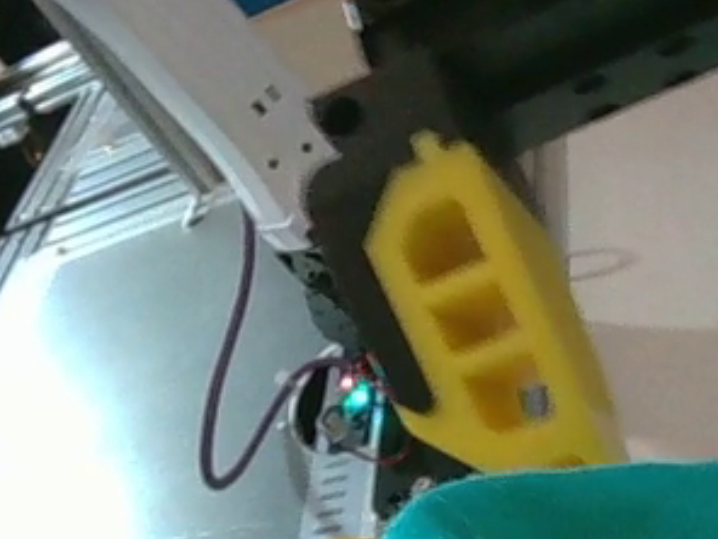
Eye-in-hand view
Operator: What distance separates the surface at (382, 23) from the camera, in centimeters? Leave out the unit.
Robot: 15.2
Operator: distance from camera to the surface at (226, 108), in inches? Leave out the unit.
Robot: 17.1
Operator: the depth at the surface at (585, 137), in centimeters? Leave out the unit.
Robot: 66.7
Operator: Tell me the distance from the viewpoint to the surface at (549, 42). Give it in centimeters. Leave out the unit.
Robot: 15.6
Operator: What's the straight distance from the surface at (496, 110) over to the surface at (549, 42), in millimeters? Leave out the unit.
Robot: 17
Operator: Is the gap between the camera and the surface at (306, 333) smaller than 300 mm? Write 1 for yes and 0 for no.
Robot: 0
